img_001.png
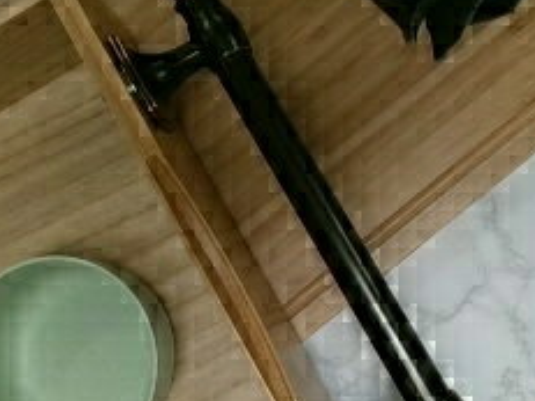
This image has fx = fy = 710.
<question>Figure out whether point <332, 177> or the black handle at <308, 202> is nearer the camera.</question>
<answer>black handle at <308, 202></answer>
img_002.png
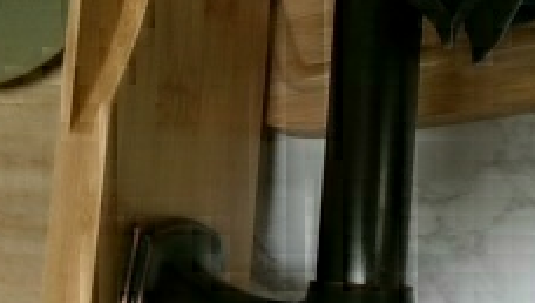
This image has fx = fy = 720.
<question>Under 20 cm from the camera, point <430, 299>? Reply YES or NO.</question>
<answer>NO</answer>
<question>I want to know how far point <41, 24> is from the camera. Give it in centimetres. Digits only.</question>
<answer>26.1</answer>
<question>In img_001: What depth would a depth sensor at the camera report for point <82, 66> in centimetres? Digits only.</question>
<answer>43.7</answer>
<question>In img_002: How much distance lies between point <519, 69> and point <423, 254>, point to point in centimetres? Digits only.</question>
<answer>7.1</answer>
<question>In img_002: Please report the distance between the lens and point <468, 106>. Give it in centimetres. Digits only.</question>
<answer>23.9</answer>
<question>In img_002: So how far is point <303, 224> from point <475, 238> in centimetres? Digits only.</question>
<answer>6.1</answer>
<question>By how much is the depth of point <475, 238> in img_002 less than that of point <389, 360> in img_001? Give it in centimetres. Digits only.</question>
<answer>10.2</answer>
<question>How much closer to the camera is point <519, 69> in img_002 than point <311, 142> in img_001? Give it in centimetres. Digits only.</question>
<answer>19.8</answer>
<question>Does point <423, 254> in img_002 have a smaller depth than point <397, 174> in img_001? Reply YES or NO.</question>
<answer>YES</answer>
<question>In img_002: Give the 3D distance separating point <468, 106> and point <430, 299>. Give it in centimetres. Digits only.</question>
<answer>6.8</answer>
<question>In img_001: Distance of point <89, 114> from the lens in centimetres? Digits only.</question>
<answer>43.5</answer>
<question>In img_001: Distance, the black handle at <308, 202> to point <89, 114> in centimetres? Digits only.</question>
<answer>16.1</answer>
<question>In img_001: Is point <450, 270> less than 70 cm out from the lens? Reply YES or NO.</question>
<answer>YES</answer>
